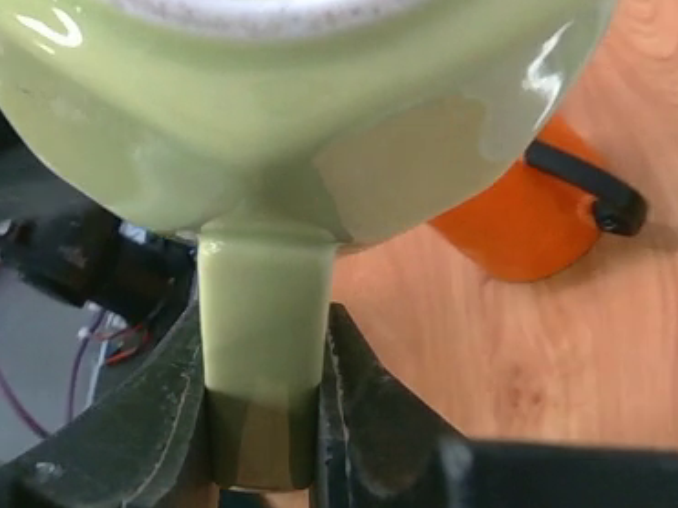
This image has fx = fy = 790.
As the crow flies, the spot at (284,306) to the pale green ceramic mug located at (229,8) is 0.037m.
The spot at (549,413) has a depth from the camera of 0.386m.
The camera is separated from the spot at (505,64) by 0.080m.
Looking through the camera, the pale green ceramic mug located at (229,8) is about 0.070m away.
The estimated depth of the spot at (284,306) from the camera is 0.094m.
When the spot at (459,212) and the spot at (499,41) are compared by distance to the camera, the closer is the spot at (499,41).
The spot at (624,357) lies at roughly 0.374m from the camera.
